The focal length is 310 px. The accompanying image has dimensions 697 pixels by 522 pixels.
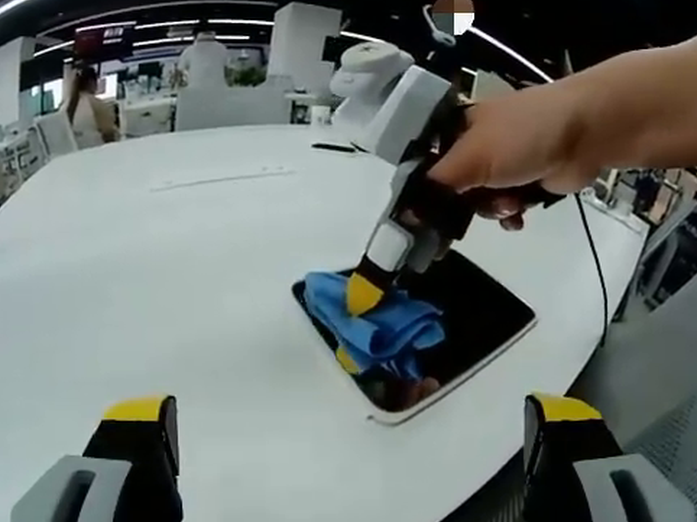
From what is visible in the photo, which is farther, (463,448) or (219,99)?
(219,99)

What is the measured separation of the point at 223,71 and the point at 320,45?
8.356 feet

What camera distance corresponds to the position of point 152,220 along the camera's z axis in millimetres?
402

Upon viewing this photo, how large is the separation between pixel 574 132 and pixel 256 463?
0.272 metres

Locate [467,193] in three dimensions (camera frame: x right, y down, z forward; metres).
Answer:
(0.074, -0.043, 0.178)

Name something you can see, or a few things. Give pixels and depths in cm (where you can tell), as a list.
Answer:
- white round table (133, 249): 33.1 cm
- dark rectangular mirror (472, 315)
- blue cleaning cloth (378, 330): 21.9 cm

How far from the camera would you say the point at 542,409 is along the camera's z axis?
0.267 feet

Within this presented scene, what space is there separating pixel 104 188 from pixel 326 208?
0.506 metres

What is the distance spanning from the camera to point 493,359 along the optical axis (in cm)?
25.8

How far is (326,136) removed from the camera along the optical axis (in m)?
1.033

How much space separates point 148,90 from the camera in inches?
125.68

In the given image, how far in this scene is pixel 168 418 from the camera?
0.081 m

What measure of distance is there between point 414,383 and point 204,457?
0.164m

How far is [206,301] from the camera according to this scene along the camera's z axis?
0.275 meters

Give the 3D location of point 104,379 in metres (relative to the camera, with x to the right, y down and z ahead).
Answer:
(-0.198, 0.092, 0.176)

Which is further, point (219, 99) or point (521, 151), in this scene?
point (219, 99)

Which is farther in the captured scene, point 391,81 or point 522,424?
point 522,424

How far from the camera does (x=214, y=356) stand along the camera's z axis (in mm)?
223
